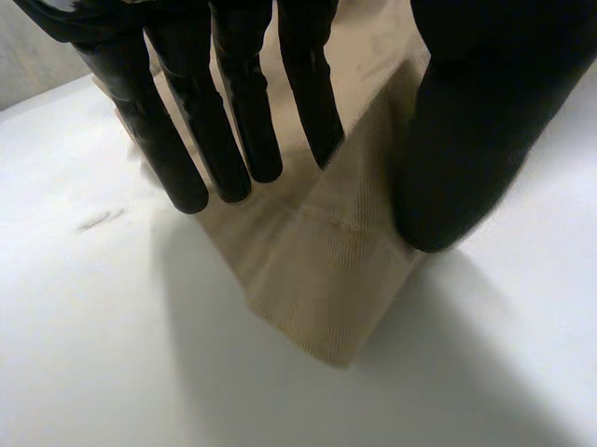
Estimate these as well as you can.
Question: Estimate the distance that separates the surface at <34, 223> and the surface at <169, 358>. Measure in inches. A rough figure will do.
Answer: I'd say 6 in.

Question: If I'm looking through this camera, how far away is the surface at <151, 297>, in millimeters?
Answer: The depth is 147 mm.

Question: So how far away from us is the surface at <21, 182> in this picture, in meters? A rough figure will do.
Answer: I'd estimate 0.29 m.

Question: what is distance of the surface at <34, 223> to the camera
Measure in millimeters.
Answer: That's 225 mm.

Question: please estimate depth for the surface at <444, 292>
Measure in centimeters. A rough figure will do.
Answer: The surface at <444, 292> sits about 12 cm away.

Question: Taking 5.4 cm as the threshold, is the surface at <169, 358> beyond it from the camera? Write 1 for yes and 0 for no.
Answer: 1

